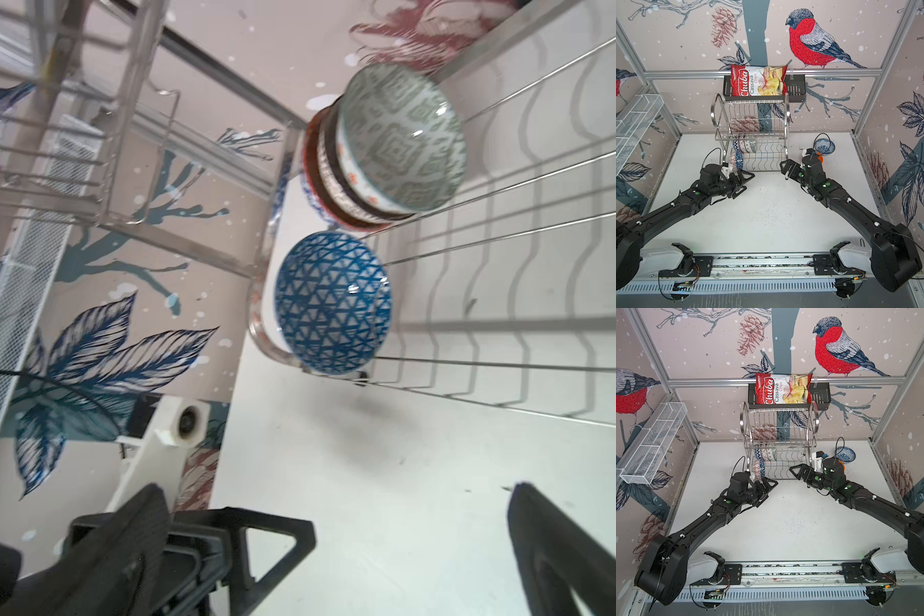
Of the blue bowl at (331, 304) and the grey-green bowl at (402, 138), the one with less distance to the fingertips is the blue bowl.
